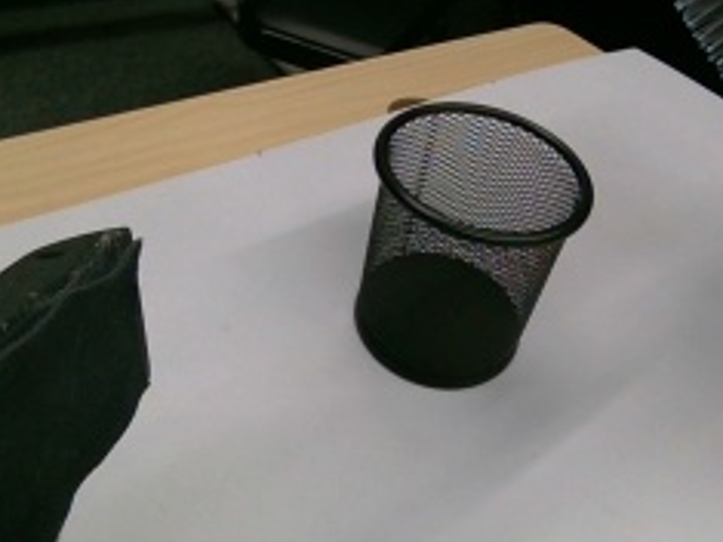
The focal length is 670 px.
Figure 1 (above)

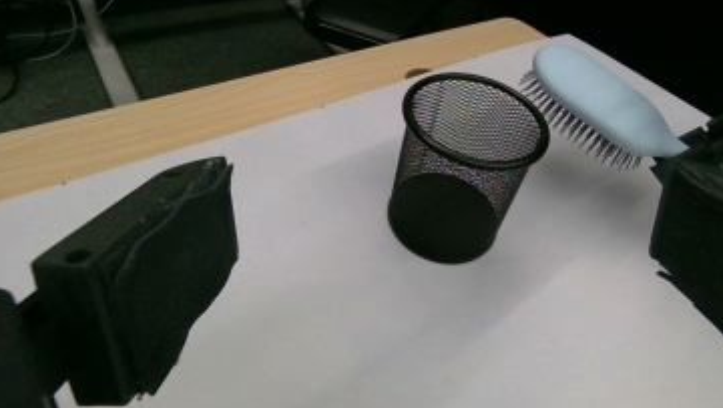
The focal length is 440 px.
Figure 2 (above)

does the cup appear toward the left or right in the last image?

right

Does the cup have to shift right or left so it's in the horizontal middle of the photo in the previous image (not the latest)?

left

